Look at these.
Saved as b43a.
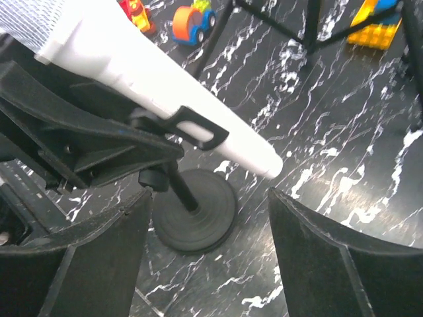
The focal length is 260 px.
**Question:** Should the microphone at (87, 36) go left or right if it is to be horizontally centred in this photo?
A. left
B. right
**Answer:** B. right

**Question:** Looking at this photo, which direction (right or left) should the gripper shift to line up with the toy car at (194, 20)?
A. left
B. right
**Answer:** A. left

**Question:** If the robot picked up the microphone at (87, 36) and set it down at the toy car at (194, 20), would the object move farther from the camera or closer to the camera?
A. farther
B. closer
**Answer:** A. farther

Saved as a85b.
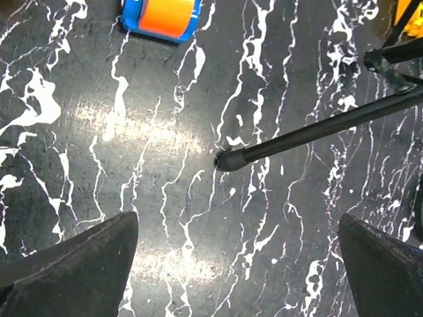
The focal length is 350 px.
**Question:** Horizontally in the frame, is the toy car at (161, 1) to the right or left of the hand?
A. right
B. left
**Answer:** B. left

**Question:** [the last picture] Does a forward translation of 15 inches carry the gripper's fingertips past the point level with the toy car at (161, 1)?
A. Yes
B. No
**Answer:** A. Yes

